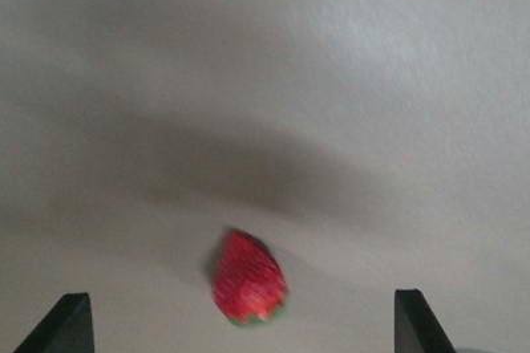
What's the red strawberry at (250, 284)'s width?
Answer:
About 30 mm, judging by the image.
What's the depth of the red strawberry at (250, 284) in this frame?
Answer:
Roughly 204 mm.
